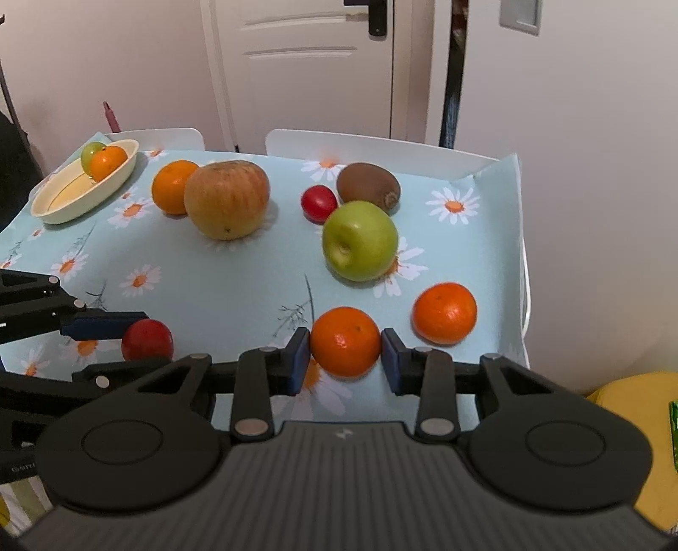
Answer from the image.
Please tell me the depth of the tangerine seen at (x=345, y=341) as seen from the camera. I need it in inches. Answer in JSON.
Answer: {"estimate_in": 5.1}
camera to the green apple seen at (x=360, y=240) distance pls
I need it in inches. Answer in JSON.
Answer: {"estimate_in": 7.5}
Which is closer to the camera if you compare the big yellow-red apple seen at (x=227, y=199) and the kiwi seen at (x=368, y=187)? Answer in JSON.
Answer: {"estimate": "big yellow-red apple"}
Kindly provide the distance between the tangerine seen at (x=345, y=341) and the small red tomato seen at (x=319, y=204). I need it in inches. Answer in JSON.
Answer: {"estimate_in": 6.0}
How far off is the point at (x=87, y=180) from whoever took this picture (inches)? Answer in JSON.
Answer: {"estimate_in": 14.4}
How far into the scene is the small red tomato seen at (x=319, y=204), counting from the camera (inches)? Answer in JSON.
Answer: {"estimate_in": 10.2}
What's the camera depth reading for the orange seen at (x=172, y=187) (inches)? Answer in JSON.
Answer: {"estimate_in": 10.3}
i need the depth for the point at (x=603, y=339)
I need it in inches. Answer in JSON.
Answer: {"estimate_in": 19.1}
